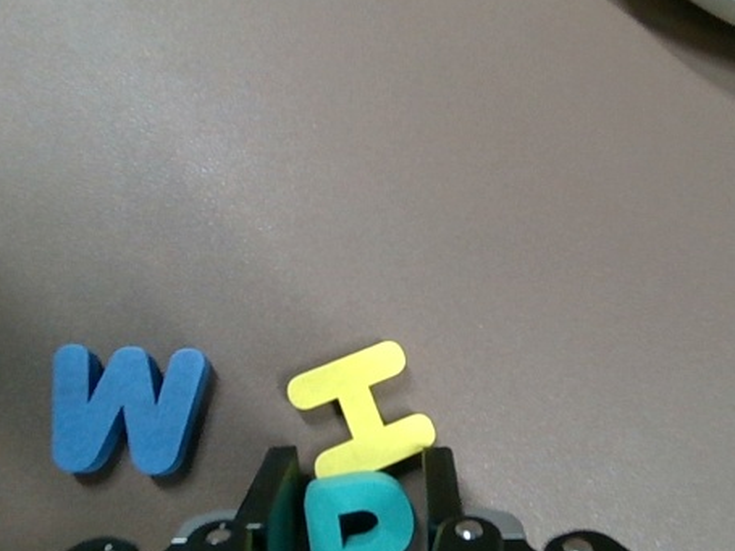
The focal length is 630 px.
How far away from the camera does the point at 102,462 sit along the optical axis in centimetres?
16.1

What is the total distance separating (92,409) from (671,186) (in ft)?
0.578

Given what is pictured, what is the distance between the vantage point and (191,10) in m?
0.204

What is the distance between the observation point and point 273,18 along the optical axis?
20.3cm

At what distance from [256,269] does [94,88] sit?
3.10 inches

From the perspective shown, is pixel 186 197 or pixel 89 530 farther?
pixel 186 197

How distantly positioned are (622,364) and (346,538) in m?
0.088

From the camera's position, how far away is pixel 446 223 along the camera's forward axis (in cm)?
18.4

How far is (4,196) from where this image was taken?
185 millimetres

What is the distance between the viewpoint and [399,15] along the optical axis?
0.204 m

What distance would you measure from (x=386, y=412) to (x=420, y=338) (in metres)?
0.022

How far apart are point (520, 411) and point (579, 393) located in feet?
0.057

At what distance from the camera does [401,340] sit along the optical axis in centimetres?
17.4

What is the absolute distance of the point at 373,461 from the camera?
0.158m

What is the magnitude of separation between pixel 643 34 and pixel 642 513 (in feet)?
0.498

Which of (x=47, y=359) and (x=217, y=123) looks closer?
(x=47, y=359)

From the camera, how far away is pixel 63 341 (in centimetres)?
17.3

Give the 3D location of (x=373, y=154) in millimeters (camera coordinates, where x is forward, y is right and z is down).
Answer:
(190, 2, -37)

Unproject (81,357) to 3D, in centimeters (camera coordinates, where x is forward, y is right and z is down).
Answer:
(16.4, -7.3, 2.1)

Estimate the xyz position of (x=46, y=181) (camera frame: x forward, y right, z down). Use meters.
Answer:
(0.186, -0.094, -0.028)

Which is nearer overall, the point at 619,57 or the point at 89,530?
the point at 89,530
